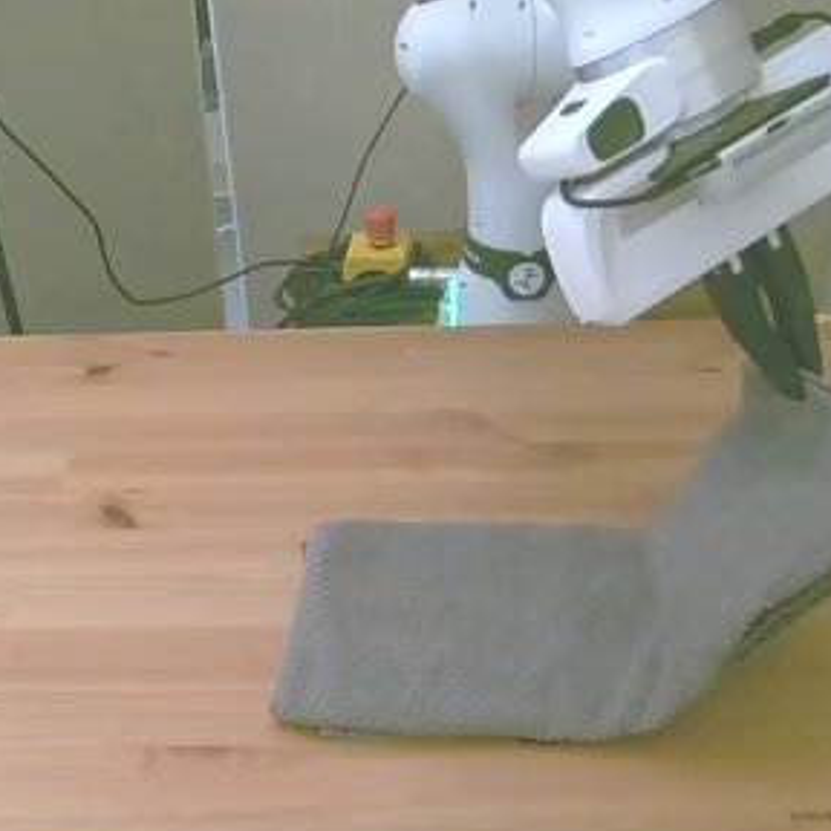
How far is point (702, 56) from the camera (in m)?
0.555
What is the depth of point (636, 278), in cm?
59.1
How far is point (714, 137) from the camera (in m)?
0.578
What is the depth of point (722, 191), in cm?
59.8
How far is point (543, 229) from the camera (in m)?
0.605
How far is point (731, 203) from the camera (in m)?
0.600
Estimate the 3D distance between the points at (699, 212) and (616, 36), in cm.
10.2
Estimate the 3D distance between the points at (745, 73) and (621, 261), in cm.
10.8
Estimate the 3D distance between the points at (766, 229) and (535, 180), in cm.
12.8
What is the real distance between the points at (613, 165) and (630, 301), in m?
0.072
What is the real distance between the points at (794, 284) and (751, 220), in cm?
4.9
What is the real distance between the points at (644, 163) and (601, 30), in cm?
6.8
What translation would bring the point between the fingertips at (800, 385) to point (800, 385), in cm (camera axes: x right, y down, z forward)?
-0.5, 0.0, -1.3
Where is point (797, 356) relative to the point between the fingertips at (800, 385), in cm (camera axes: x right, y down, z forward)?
-0.5, -1.6, -1.0
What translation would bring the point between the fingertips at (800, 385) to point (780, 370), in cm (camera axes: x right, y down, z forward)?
-1.7, -0.8, -1.6
